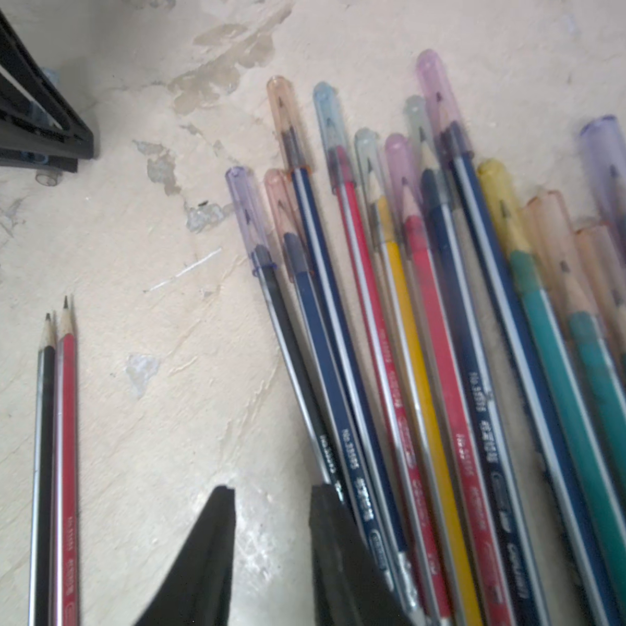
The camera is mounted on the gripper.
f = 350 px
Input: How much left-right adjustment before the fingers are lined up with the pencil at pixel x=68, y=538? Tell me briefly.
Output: 8.3cm left, roughly.
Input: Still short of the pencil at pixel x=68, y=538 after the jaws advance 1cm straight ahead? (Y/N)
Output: Y.
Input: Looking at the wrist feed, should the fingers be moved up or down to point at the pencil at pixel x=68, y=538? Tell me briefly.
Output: Move down in the image.
